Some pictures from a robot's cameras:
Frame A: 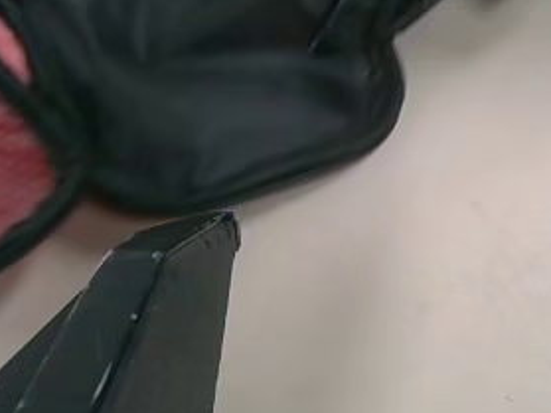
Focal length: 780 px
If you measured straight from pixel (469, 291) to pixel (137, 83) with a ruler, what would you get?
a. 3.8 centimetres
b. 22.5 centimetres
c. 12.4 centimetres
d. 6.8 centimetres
c
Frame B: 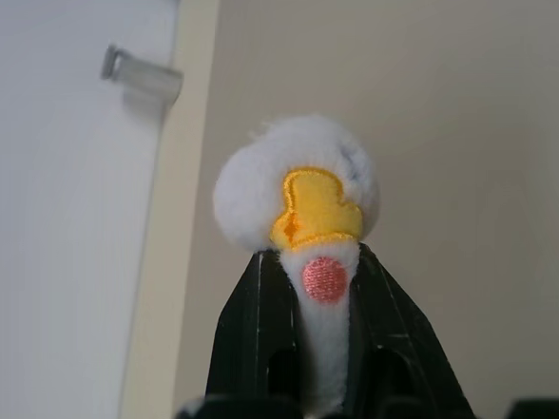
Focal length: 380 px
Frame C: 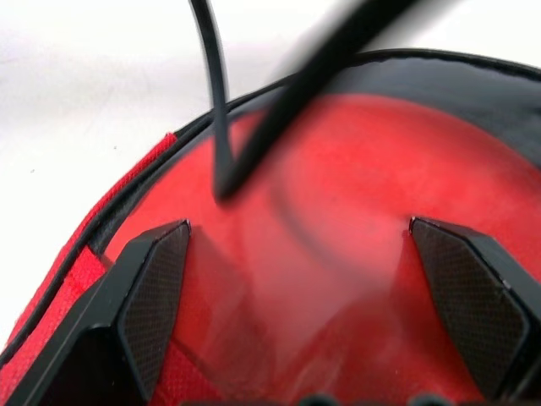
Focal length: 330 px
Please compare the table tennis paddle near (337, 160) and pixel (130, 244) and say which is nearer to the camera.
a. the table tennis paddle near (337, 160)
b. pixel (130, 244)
b
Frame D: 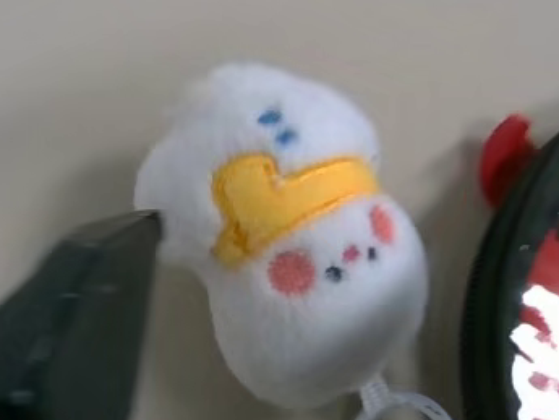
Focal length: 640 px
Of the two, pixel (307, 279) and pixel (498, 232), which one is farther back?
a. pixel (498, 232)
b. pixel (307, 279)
a
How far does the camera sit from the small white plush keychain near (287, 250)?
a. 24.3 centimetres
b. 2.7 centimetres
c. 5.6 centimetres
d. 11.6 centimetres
d
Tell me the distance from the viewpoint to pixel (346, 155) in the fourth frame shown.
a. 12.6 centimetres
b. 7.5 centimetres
a
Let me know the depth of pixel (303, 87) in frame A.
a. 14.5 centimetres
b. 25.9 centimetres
b
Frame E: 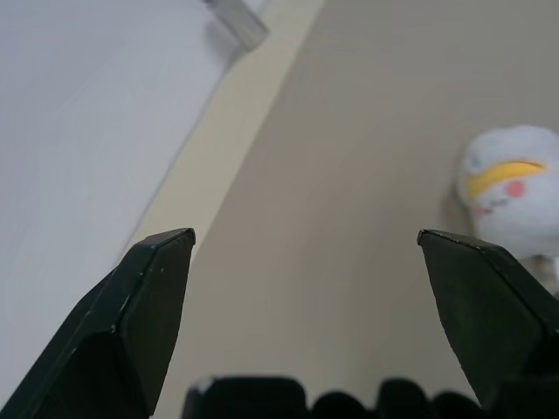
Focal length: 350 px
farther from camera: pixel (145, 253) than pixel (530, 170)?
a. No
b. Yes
a
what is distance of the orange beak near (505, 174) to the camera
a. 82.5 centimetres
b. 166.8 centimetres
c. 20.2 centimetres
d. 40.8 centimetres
c
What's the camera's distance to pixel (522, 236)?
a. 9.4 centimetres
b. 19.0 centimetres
b
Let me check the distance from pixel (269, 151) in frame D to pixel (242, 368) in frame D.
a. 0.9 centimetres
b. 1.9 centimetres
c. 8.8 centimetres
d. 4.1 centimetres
d
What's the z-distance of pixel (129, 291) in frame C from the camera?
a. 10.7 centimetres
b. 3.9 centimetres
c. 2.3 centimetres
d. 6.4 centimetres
d
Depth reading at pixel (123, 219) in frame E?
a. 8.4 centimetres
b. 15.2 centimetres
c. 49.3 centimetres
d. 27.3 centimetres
c
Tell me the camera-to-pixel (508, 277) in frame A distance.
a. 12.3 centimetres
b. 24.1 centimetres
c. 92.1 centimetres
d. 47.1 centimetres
b
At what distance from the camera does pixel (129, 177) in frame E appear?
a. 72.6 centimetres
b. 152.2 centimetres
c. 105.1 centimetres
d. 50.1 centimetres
d
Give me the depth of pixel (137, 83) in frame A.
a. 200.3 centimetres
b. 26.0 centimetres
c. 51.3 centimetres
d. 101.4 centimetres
b
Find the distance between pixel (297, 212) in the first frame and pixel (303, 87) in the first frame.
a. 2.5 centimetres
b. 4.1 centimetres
b
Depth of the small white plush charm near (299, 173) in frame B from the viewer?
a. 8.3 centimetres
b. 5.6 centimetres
a
